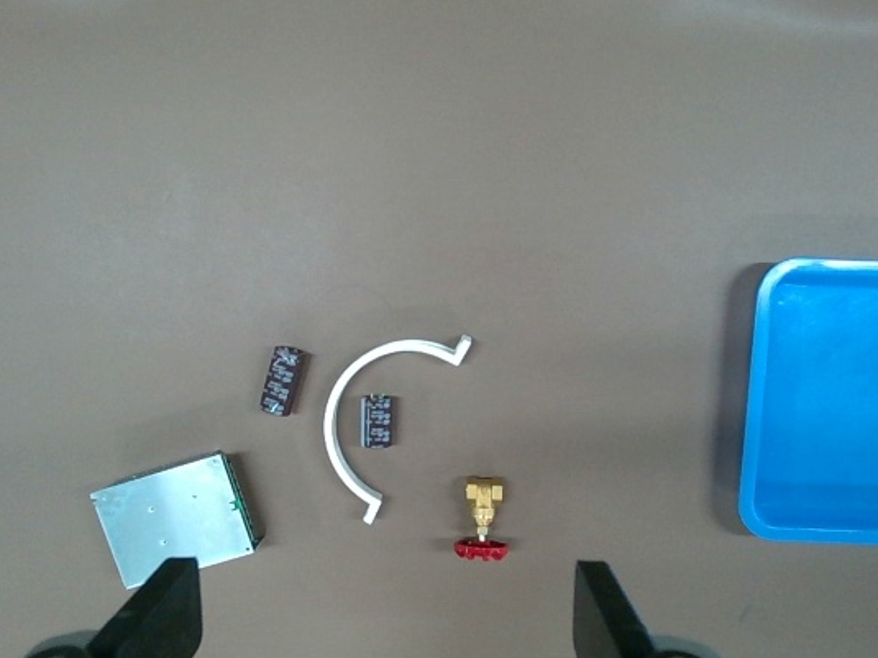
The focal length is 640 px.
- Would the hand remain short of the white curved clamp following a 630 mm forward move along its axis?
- no
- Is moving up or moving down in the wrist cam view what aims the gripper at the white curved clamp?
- up
